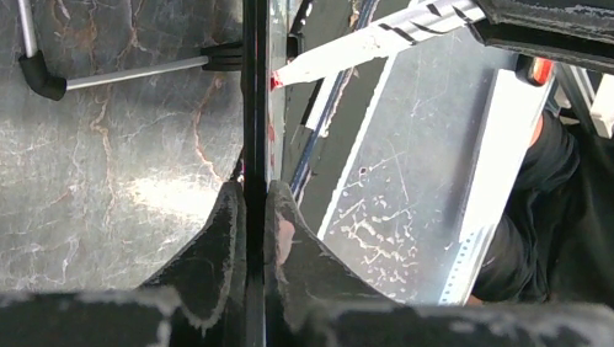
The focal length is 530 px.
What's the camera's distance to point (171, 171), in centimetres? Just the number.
31.6
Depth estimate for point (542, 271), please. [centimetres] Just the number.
110.4
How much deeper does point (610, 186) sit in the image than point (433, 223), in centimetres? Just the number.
39.4
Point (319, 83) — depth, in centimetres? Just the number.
39.6
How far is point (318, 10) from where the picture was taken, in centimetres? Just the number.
36.7
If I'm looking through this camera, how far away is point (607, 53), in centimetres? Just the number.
13.3
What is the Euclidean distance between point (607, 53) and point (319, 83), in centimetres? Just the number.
27.4
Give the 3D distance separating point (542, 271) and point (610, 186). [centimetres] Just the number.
20.8
